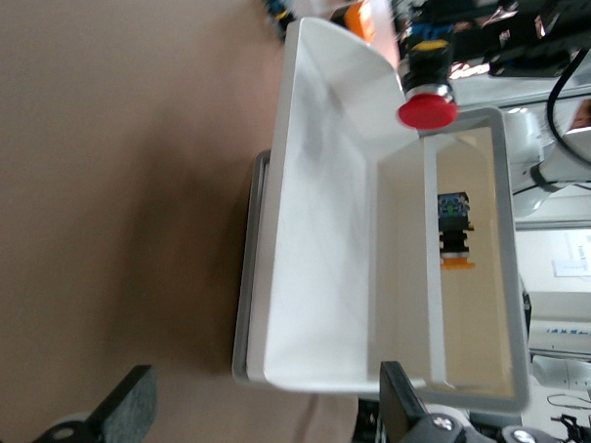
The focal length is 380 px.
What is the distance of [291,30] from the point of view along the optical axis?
0.277 meters

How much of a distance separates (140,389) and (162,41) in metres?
0.329

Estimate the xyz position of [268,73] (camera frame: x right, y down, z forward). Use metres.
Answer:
(-0.038, -0.208, 0.534)

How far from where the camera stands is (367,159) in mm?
425

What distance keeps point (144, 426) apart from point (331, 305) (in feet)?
0.701

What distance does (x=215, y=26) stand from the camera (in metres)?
0.431

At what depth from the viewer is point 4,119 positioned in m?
0.235

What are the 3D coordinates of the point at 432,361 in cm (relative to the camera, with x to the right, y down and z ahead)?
(12.4, 12.7, 34.0)

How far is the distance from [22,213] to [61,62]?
0.112 m

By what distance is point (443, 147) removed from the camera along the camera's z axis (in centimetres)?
40.3

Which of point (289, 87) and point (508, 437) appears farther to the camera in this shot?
point (289, 87)

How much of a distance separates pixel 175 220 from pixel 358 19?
1.981 feet

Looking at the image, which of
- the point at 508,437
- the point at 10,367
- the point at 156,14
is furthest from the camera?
the point at 156,14

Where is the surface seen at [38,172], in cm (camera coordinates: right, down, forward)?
(-17.2, -3.3, 25.1)

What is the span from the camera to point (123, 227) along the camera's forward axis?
0.309m

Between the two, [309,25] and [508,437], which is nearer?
[508,437]

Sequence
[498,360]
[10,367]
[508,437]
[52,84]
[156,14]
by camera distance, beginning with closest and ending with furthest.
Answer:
[508,437] → [10,367] → [52,84] → [498,360] → [156,14]

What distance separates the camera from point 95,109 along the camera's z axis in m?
0.291

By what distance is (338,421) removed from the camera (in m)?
0.706

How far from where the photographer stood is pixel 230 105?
0.448 metres

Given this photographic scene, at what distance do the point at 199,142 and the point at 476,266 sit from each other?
307 mm

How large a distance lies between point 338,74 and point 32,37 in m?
0.228
